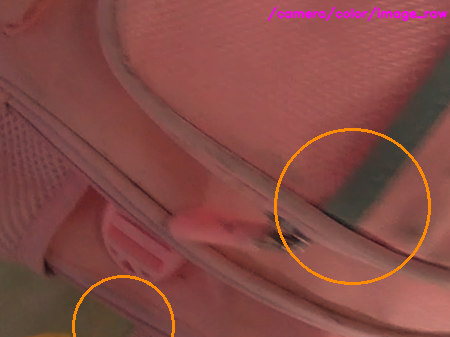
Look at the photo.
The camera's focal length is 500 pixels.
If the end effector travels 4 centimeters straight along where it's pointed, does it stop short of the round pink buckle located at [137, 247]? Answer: Yes
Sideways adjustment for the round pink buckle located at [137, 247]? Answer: Left 5.1 centimeters
